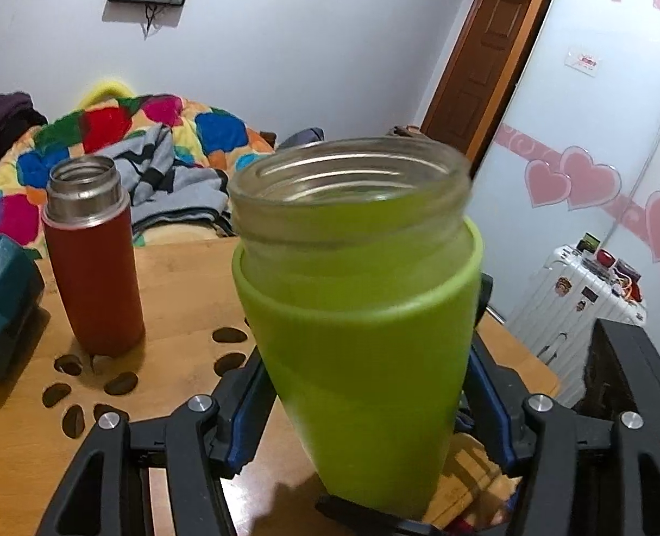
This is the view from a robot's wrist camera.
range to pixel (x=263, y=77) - 1.642 m
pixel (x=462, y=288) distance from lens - 0.065 m
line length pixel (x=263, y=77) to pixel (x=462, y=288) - 1.952 m
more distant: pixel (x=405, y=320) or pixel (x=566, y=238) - pixel (x=566, y=238)
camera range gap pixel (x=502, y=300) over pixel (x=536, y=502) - 1.357 m
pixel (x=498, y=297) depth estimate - 1.414 m
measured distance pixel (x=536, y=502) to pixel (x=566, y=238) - 1.417 m
